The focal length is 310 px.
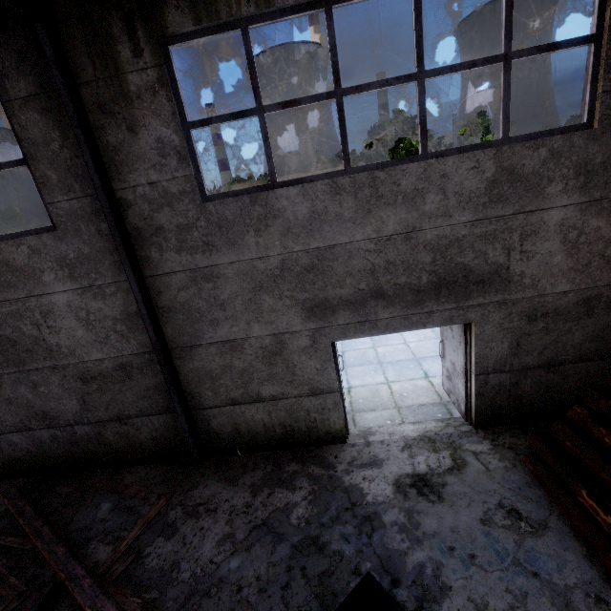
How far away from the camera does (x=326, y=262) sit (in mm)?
4855

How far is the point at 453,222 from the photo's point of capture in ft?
15.0

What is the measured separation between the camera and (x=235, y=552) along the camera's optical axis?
441 centimetres

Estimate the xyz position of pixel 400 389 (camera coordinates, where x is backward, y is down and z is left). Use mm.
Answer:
(-7457, 2039, -2319)

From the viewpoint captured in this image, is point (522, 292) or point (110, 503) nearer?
point (522, 292)

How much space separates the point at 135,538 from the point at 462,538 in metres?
4.87

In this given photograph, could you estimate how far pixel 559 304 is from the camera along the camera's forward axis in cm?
492

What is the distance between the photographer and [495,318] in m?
5.04

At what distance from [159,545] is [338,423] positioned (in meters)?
3.41

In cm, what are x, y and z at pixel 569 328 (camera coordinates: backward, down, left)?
(-505, 39, -436)

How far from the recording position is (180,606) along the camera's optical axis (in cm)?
390

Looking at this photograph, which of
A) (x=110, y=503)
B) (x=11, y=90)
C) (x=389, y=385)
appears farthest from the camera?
(x=389, y=385)

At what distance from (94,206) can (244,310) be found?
2.79m

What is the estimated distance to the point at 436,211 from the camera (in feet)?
14.9

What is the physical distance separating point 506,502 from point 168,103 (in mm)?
7408

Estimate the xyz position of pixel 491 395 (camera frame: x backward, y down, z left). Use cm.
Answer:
(-551, 163, -335)

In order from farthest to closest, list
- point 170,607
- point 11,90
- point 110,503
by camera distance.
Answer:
point 110,503 → point 11,90 → point 170,607

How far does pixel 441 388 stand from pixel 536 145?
5132mm

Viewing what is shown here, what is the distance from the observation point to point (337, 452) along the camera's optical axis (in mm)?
5824

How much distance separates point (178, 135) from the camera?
436 centimetres

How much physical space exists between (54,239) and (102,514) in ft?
15.8

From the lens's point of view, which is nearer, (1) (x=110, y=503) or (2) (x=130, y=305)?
(2) (x=130, y=305)

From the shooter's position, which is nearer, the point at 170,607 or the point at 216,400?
the point at 170,607
